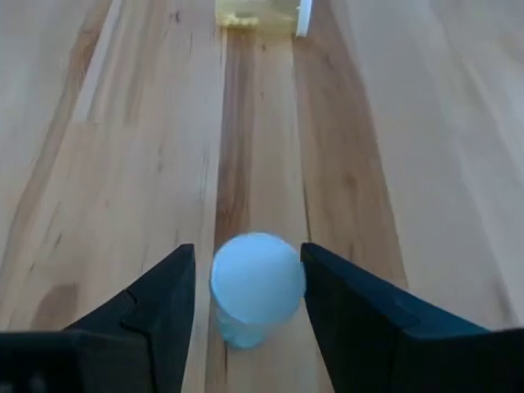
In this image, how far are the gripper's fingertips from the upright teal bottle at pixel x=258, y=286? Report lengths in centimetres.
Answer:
1.4 cm
